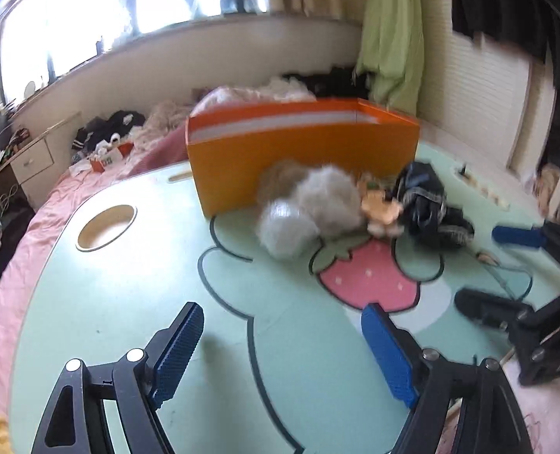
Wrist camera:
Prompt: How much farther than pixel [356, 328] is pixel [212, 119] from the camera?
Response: Approx. 13.9 cm.

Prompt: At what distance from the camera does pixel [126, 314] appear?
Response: Approx. 12.0 cm.

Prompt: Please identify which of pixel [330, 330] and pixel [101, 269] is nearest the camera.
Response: Pixel [330, 330].

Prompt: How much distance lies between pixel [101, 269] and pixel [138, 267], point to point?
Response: Approx. 3.7 cm.

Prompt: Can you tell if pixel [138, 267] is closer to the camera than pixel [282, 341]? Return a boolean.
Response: False

